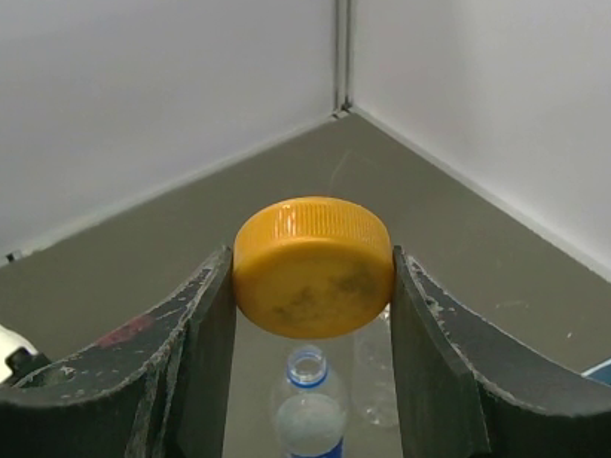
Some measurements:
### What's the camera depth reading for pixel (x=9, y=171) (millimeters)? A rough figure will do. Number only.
843

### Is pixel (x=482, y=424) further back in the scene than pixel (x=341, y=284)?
No

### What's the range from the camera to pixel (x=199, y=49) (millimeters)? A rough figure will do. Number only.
908

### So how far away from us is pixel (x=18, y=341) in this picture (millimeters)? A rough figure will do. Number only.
361

